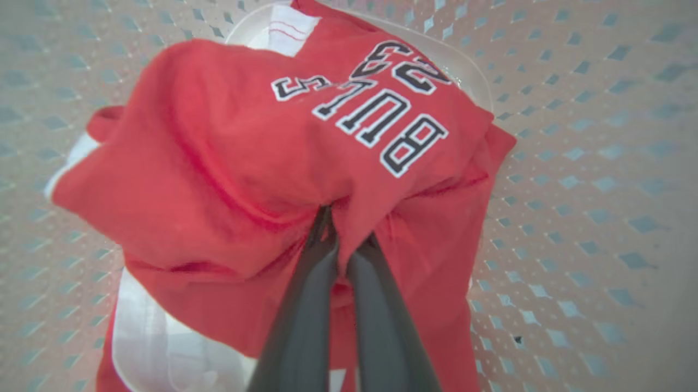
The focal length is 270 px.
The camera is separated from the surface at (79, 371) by 126 mm.
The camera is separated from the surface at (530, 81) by 121 mm.
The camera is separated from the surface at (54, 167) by 110 mm.
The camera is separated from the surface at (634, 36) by 78 mm.
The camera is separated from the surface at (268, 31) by 164 mm.
